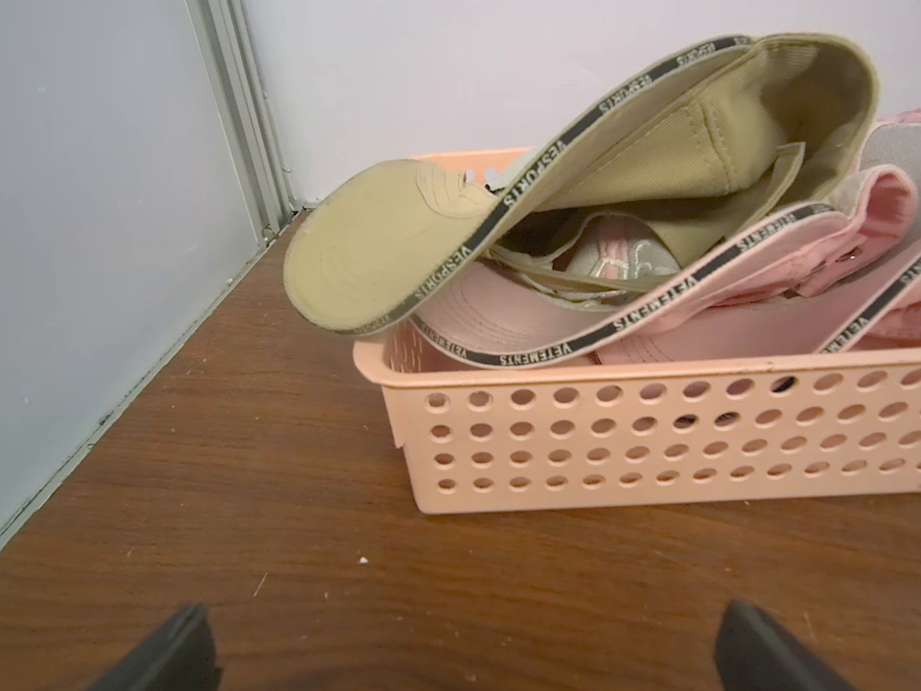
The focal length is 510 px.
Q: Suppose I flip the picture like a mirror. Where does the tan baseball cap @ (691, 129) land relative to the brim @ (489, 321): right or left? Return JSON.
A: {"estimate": "left"}
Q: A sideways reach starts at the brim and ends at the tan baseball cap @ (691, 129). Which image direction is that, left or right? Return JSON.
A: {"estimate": "right"}
